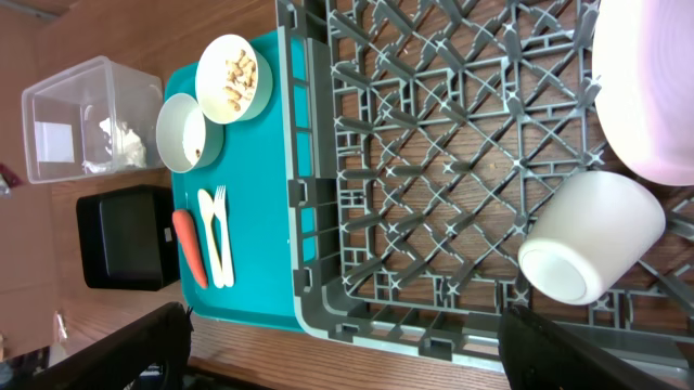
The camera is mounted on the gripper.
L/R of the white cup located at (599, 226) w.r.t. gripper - Right.
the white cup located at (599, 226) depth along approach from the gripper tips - 134 millimetres.
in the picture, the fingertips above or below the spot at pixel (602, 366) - Above.
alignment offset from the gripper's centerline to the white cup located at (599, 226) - Right 171 millimetres / down 47 millimetres.
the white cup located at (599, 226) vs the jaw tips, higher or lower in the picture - Higher.
